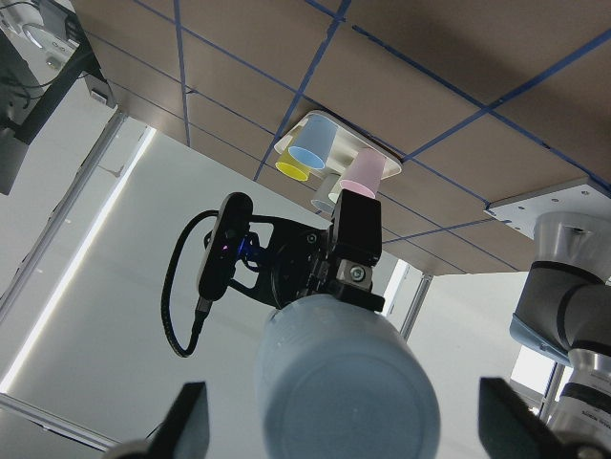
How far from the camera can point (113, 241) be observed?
2.396m

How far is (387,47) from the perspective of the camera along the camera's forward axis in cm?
58.5

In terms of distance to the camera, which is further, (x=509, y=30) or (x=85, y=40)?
(x=85, y=40)

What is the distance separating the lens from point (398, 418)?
0.494 ft

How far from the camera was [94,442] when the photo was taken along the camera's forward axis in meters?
1.281

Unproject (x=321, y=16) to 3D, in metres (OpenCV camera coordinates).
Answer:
(0.018, -0.280, 0.585)

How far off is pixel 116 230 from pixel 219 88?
1.723 m

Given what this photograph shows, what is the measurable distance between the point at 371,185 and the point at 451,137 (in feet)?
0.603

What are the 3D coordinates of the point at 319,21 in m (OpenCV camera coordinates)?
(0.016, -0.280, 0.597)

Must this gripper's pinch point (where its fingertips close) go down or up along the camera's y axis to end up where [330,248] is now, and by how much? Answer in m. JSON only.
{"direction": "up", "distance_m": 0.046}

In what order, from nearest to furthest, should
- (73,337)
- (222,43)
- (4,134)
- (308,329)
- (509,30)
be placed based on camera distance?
(308,329) < (509,30) < (222,43) < (4,134) < (73,337)

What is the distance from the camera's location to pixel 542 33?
0.459 m

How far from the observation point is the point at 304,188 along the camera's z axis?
1.330m

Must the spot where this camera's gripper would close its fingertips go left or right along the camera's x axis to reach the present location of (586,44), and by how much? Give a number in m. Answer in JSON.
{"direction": "right", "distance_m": 0.271}

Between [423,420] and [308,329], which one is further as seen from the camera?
[308,329]

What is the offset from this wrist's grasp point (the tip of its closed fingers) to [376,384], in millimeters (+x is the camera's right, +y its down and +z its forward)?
(12, -5, -9)

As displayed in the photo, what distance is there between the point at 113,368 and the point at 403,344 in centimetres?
251.0

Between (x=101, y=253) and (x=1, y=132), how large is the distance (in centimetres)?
139.0

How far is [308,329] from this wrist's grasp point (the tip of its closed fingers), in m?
0.027

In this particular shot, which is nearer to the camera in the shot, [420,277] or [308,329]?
[308,329]

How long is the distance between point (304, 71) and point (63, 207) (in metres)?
0.974

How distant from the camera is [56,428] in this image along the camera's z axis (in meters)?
1.272

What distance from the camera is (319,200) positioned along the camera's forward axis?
112.1 cm

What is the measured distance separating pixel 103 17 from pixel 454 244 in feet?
3.185

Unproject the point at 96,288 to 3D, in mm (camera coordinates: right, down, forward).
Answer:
(-1118, 312, 2357)

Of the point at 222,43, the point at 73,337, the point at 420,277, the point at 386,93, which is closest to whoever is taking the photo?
the point at 386,93

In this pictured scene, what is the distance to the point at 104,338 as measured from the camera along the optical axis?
2.340 metres
